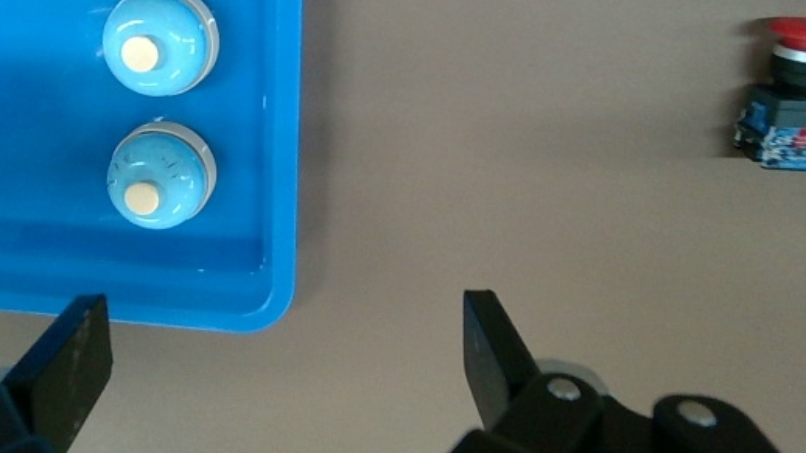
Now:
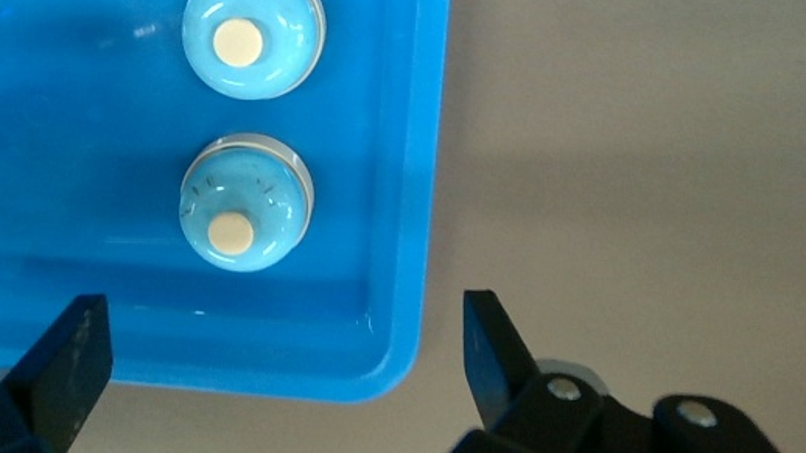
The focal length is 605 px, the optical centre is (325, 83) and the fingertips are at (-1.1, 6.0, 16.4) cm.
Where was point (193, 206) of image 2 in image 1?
[115, 178]
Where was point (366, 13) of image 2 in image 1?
[247, 26]
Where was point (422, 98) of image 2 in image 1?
[285, 94]
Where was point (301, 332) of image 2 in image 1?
[207, 278]
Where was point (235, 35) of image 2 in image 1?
[137, 48]
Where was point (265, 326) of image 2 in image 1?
[179, 273]
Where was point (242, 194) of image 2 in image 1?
[151, 169]
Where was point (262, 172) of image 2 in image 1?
[166, 151]
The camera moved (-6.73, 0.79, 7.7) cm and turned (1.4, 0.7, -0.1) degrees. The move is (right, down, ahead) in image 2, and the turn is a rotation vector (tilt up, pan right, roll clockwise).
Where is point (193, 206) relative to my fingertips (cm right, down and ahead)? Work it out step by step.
Same point in image 1: (115, 178)
Lens distortion: small
Without the rotation = (115, 178) rotated by (-1.4, -0.7, 0.1) degrees = (106, 193)
Shift in x = 106 - 193 = -87 px
Pixels from centre = 106 - 325 = -219 px
Depth = (focal length × move right - pixels from centre × move ahead) / shift = (605 × (-6.73) - (-219) × 7.7) / (-87) = (-4071.65 - (-1686.3)) / (-87) = -2385.35 / (-87) = 27.4 cm
Right of the camera = (x - centre x) × depth / focal length = (193 - 325) × 27.4 / 605 = -6.0 cm
Down from the camera = (y - centre y) × depth / focal length = (206 - 83) × 27.4 / 605 = 5.6 cm
From the fingertips = (right, down, depth) - fingertips = (-6.0, 5.6, 27.4) - (-1.1, 6.0, 16.4) = (-4.9, -0.4, 11.0) cm
Would the fingertips close on that exact spot? no
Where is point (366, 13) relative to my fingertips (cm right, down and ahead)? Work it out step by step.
Same point in image 1: (247, 26)
Lens distortion: small
Without the rotation = (247, 26) rotated by (-1.4, -0.7, 0.1) degrees = (240, 41)
Shift in x = 240 - 366 = -126 px
Pixels from centre = 240 - 325 = -85 px
Depth = (focal length × move right - pixels from centre × move ahead) / shift = (605 × (-6.73) - (-85) × 7.7) / (-126) = (-4071.65 - (-654.5)) / (-126) = -3417.15 / (-126) = 27.1 cm
Right of the camera = (x - centre x) × depth / focal length = (366 - 325) × 27.1 / 605 = 1.8 cm
Down from the camera = (y - centre y) × depth / focal length = (13 - 83) × 27.1 / 605 = -3.1 cm
From the fingertips = (right, down, depth) - fingertips = (1.8, -3.1, 27.1) - (-1.1, 6.0, 16.4) = (2.9, -9.1, 10.7) cm
Would the fingertips close on that exact spot? no
